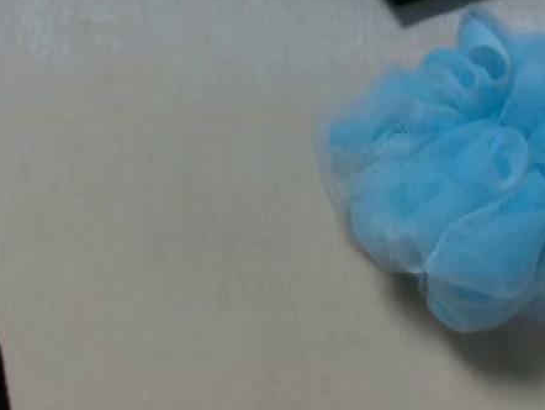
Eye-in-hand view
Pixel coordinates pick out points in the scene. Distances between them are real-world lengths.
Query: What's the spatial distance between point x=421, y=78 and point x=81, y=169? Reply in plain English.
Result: My estimate is 17.9 cm.
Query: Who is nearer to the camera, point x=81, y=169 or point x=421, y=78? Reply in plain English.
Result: Point x=421, y=78, I think.
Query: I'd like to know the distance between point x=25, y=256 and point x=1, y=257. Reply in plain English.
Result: ~1.1 cm
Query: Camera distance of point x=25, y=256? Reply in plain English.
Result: Its depth is about 36.1 cm.
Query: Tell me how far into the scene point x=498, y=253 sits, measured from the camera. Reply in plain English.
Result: Point x=498, y=253 sits about 30.0 cm away.
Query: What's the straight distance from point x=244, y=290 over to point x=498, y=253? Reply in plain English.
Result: It comes to 12.1 cm.
